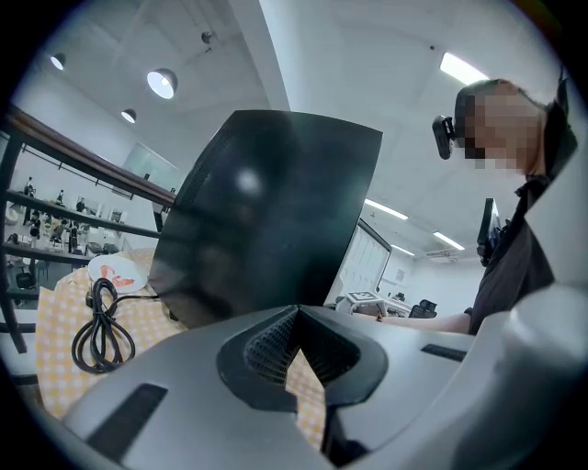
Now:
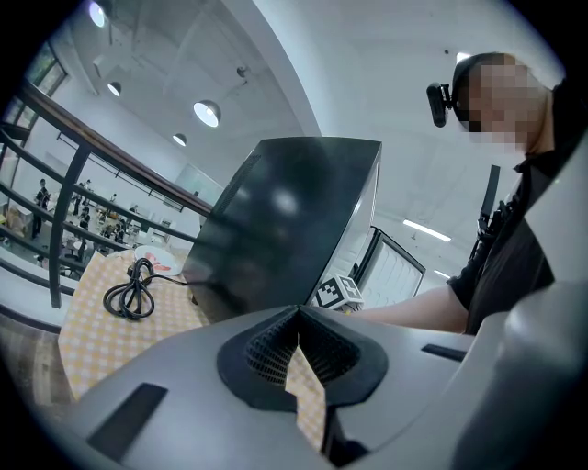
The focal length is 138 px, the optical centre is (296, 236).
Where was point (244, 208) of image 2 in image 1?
[218, 197]
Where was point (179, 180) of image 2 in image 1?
[127, 163]
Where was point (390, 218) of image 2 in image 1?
hidden
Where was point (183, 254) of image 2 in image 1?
[144, 256]
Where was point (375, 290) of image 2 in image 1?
[350, 270]
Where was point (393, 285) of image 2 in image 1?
[365, 264]
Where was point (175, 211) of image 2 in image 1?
[126, 199]
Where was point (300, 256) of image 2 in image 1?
[304, 258]
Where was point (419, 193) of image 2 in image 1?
[381, 174]
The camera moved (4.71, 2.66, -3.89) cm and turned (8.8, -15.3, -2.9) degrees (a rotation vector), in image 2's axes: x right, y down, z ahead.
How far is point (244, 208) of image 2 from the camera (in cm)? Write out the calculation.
In image 1: (218, 197)
Lens distortion: too large to triangulate
Depth by eye ≈ 28.5 cm
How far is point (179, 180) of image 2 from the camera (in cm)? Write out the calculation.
In image 1: (127, 163)
Lens distortion: too large to triangulate
Depth by eye ≈ 388.4 cm
